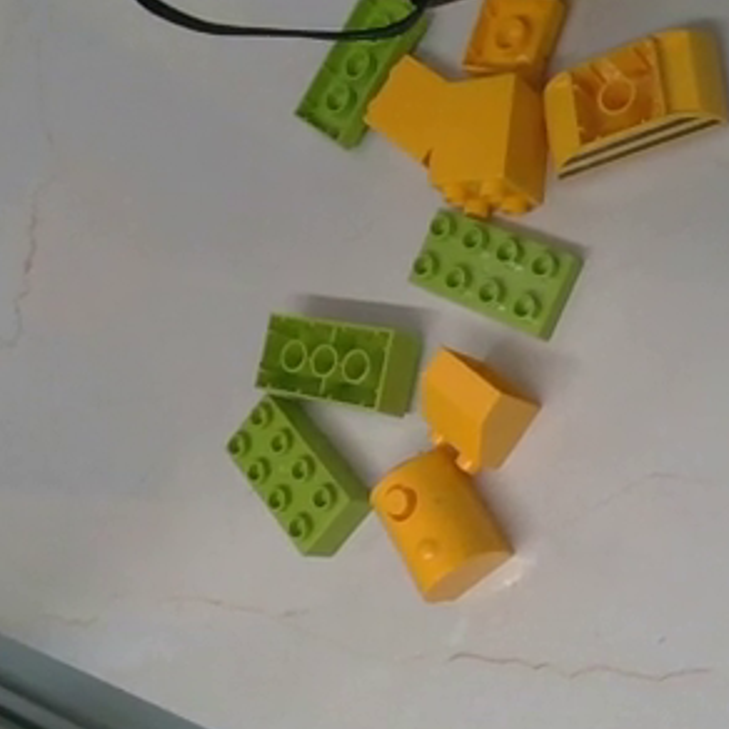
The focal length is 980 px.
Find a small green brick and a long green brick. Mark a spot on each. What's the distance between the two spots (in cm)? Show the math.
Small green brick: pixel (490, 270), depth ≈ 36.4 cm
Long green brick: pixel (313, 358), depth ≈ 38.8 cm
Gap in the image plane ≈ 7.5 cm
Depth gap = 38.8 - 36.4 = 2.4 cm
Distance = √(gap in the image plane² + depth gap²) = √(7.5² + 2.4²) = 7.9 cm
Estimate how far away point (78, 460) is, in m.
0.489
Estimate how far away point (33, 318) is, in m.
0.523
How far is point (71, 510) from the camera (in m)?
0.488
